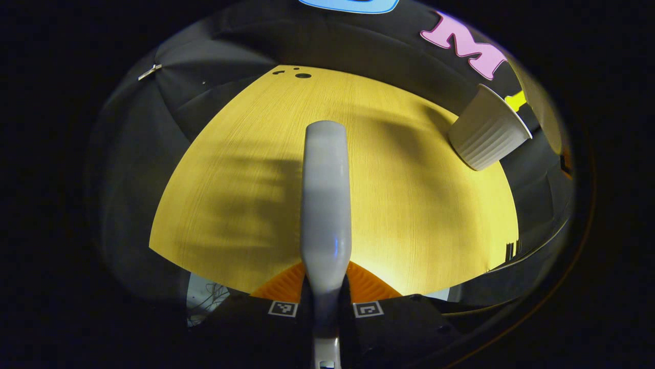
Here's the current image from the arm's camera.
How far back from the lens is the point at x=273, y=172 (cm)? About 22.9 cm from the camera.
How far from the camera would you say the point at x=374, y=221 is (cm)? Looks like 21.8 cm.
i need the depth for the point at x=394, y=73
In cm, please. Roughly 42.7 cm.
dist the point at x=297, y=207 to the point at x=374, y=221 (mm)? I'd say 108 mm.
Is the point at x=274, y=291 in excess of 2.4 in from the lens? Yep
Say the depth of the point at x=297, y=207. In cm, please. It's roughly 21.0 cm from the lens.
